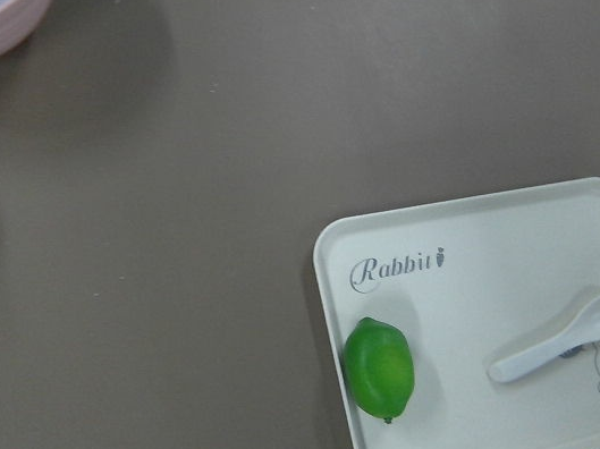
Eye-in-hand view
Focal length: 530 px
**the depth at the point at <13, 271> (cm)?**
38.2cm

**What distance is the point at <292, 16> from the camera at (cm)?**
48.5cm

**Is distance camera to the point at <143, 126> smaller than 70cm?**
Yes

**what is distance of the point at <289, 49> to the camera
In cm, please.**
47.6cm

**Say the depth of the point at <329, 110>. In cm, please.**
46.7cm

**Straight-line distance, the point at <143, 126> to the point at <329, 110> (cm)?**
16.1cm

